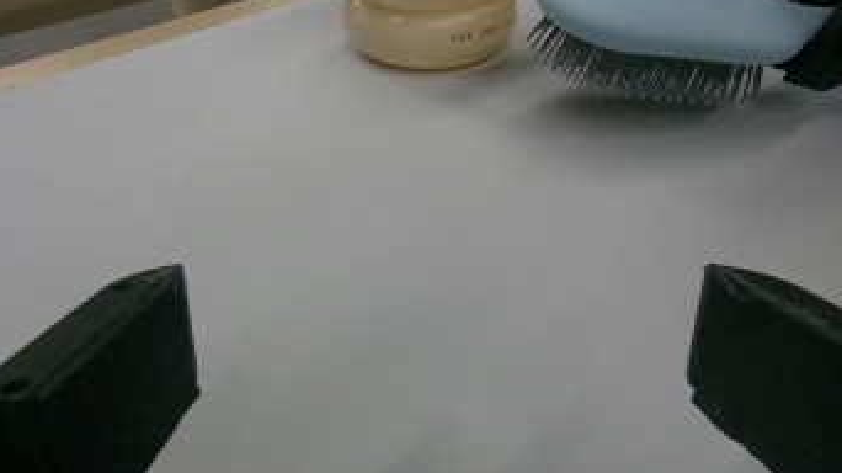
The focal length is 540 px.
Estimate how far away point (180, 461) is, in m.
0.142
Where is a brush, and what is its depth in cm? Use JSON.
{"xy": [675, 43], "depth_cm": 23.1}
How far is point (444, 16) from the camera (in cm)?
28.1
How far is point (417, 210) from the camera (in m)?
0.218
